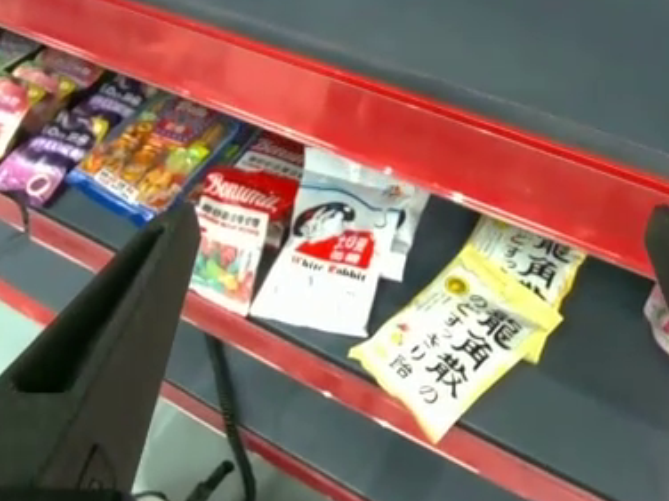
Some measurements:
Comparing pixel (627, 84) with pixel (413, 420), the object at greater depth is pixel (413, 420).
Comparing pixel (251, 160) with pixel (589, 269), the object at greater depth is pixel (251, 160).
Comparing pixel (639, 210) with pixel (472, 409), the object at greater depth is pixel (472, 409).
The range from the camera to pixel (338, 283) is 26.5 inches.
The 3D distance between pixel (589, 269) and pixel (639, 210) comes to 19.8 inches.
